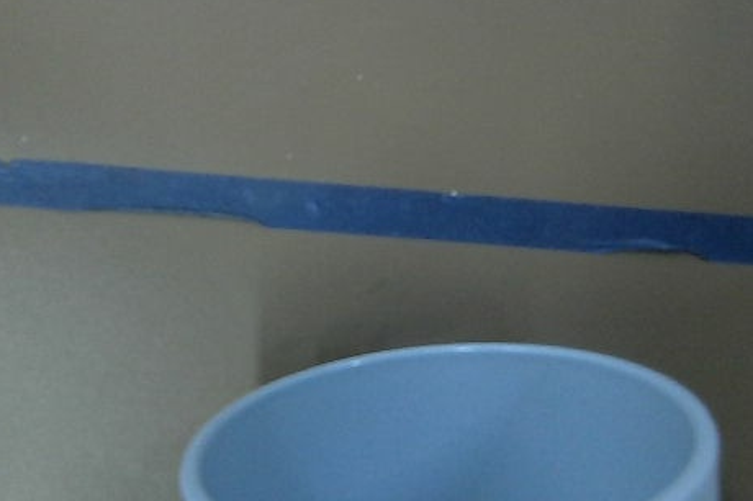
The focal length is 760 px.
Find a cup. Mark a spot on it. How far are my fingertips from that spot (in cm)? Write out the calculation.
Where the fingertips would meet: at (436, 489), depth ≈ 16.0 cm
Cup: at (447, 473), depth ≈ 15.3 cm
Forward = object depth − fingertip depth = 15.3 − 16.0 = -0.7 cm
Right of the fingertips ≈ 0.2 cm
Down from the fingertips ≈ -0.6 cm
Distance = √(forward² + right² + down²) = √((-0.7)² + 0.2² + (-0.6)²) = 0.9 cm
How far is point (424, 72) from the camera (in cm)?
15.6
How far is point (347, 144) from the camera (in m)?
0.157
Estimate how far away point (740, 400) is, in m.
0.163
